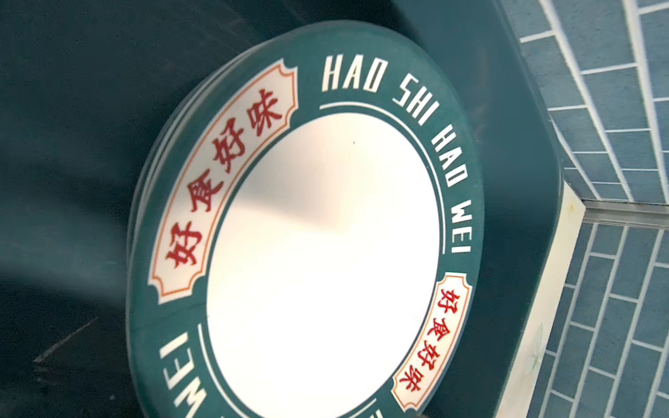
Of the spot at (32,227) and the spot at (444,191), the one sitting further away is the spot at (444,191).
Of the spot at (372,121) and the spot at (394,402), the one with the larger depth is the spot at (394,402).
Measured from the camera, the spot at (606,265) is 0.65m away.
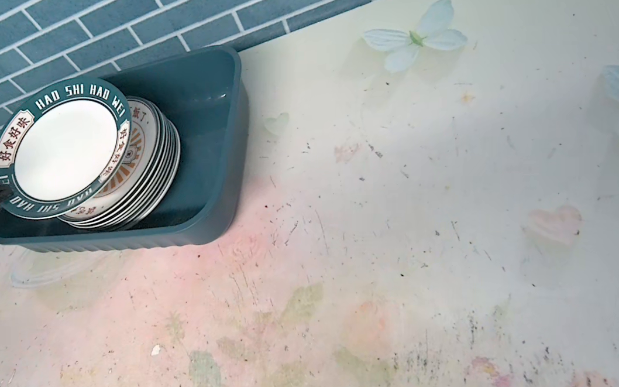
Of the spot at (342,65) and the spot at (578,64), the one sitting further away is the spot at (342,65).
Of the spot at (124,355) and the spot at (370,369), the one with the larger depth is the spot at (124,355).
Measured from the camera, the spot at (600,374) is 0.32m away.
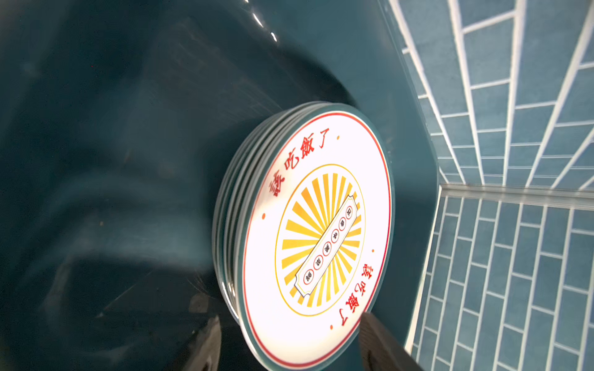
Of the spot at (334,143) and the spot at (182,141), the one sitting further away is the spot at (334,143).
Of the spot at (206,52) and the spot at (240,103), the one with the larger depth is the spot at (240,103).
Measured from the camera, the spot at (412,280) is 0.27m away.
